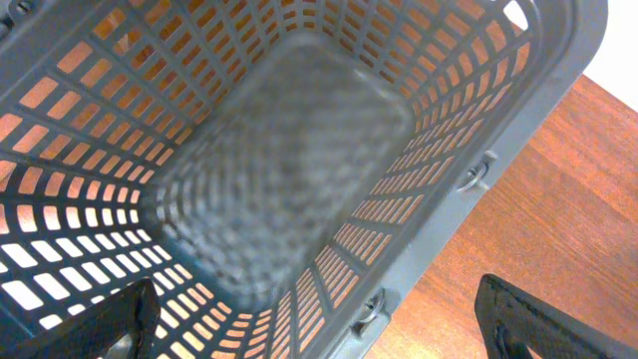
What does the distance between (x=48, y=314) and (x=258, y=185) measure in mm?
255

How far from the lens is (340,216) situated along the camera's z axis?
1.448ft

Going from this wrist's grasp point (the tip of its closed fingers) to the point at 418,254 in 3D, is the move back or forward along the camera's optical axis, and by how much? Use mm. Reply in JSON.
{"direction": "forward", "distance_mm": 91}

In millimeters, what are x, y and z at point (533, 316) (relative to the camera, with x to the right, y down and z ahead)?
(48, 30, 71)

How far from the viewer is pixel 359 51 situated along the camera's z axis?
0.46m

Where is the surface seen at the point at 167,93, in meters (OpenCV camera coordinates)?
(-0.171, -0.098, 0.362)

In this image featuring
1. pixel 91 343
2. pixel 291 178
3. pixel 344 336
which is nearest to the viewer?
pixel 91 343

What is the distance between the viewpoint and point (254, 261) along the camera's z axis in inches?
16.99

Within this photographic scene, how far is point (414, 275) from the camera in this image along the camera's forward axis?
0.605 feet

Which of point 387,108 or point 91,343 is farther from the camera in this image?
point 387,108

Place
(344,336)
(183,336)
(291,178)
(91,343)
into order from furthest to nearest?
(291,178) > (183,336) > (344,336) > (91,343)

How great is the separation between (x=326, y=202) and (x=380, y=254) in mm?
244

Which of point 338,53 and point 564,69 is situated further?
point 338,53

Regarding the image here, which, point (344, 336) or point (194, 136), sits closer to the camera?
point (344, 336)

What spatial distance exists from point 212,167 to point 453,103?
31.6 cm

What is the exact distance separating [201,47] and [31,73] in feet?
0.53

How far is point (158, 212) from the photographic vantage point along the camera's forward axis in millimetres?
436

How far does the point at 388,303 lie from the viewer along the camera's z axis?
0.602 feet

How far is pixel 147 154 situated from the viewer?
0.40 meters

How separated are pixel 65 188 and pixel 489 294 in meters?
0.38

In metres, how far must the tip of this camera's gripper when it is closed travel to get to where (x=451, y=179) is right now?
0.14

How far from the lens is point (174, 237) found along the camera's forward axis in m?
0.43

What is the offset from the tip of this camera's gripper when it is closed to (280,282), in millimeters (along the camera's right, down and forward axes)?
(-51, 102, 334)

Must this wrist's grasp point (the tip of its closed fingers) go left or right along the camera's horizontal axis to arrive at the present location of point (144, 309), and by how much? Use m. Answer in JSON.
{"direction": "left", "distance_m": 0.047}

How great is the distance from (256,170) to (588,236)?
48.8 centimetres

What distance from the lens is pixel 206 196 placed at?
1.442 feet

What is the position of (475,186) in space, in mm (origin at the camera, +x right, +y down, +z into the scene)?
(91, 4, 189)
